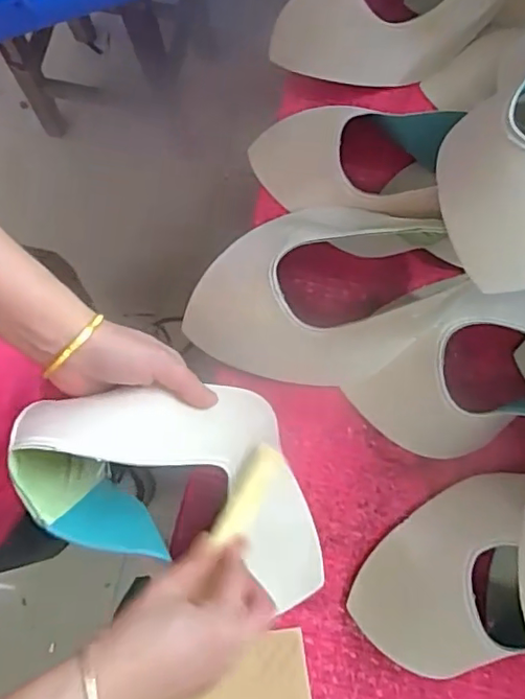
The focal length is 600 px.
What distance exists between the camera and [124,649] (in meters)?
0.357

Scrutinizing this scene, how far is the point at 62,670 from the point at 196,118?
1311 mm

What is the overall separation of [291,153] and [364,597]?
362 millimetres

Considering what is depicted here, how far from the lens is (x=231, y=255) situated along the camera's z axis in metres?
0.480

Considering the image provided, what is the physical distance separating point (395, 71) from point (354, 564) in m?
0.417

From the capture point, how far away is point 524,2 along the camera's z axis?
0.499m

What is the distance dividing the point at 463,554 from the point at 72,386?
29.3 cm

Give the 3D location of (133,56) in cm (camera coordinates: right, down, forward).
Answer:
(-31.5, -72.4, 139.3)

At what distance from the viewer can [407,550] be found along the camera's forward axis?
462mm

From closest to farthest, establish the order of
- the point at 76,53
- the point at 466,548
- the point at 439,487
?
the point at 466,548 → the point at 439,487 → the point at 76,53

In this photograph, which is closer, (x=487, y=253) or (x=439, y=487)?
(x=487, y=253)

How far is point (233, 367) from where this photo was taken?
0.492 m

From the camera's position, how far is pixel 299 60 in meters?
0.505

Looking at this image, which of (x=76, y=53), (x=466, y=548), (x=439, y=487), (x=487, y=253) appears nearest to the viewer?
(x=487, y=253)

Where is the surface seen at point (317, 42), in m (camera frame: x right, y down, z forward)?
(0.050, -0.276, 0.498)

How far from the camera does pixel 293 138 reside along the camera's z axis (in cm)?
51.6

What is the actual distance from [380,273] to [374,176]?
88 millimetres

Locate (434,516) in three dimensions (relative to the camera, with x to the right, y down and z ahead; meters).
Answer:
(0.130, 0.121, 0.462)

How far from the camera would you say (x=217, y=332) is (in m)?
0.487

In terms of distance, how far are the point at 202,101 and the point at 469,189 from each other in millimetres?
1202

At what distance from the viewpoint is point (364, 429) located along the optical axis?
1.619 ft

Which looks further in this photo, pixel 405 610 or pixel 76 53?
pixel 76 53

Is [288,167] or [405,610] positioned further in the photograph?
[288,167]
